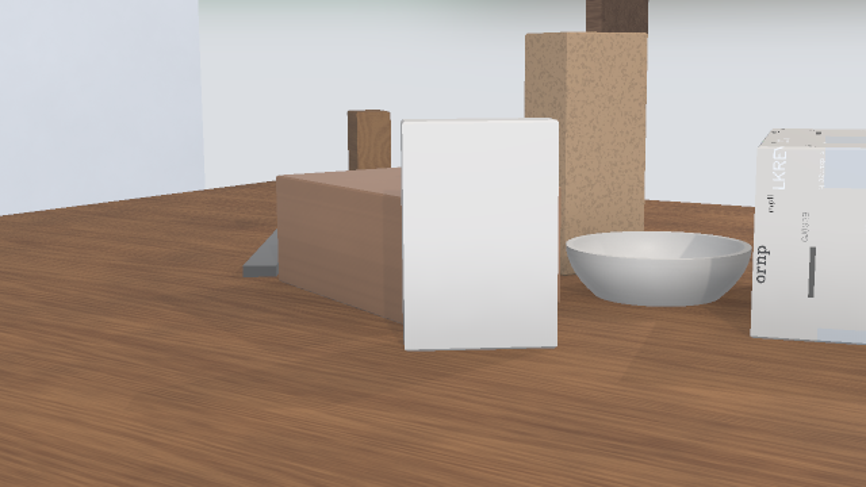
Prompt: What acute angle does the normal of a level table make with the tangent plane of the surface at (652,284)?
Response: approx. 30 degrees

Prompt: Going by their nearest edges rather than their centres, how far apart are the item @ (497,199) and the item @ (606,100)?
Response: approx. 5 inches

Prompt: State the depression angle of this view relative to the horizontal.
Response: approx. 9 degrees

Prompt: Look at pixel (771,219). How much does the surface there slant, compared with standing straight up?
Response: approx. 0 degrees

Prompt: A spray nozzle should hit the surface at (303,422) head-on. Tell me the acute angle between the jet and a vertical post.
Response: approx. 0 degrees

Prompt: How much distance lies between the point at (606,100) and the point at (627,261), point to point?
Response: approx. 4 inches

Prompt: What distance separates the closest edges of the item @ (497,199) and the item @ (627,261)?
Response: approx. 2 inches

